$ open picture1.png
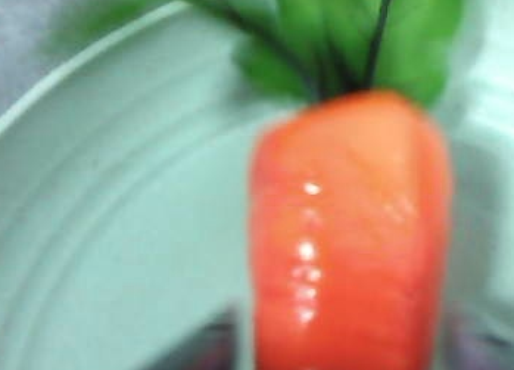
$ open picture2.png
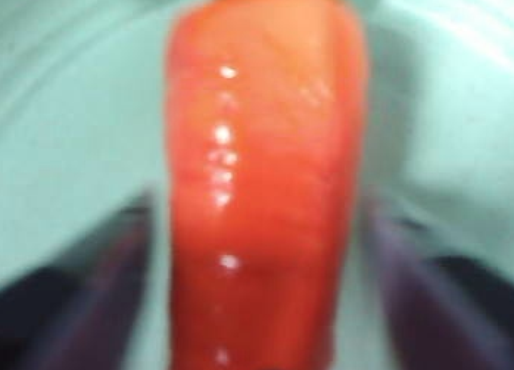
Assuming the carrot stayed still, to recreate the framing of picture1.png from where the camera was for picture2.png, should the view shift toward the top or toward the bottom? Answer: toward the top
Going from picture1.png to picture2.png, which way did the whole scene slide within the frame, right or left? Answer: left
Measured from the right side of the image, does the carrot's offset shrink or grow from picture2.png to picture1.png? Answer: shrink
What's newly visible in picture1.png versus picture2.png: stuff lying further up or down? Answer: up
